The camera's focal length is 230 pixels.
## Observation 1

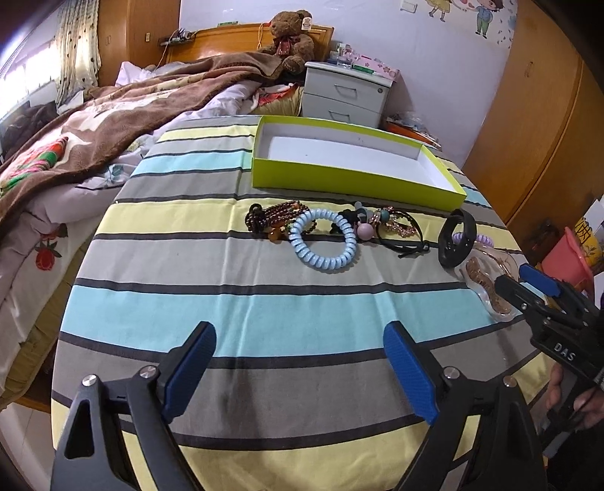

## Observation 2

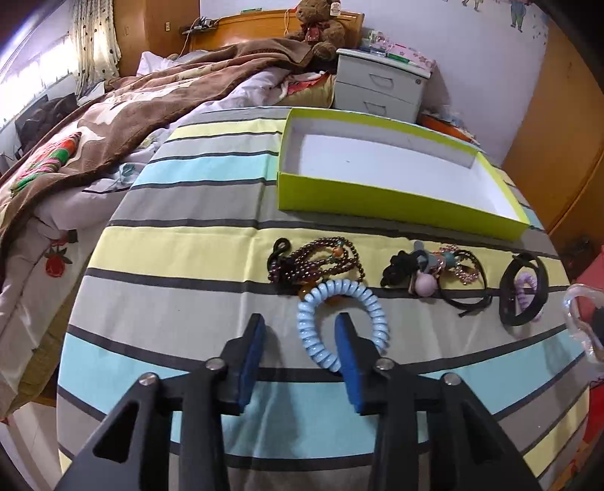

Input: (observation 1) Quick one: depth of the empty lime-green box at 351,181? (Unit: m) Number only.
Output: 0.226
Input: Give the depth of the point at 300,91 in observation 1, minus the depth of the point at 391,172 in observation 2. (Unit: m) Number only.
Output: 0.707
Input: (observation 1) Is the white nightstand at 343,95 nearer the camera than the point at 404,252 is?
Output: No.
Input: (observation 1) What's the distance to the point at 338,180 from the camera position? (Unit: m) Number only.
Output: 0.226
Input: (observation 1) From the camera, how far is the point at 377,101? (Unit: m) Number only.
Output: 0.812
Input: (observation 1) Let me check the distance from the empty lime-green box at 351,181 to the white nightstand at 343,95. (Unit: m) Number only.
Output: 0.919
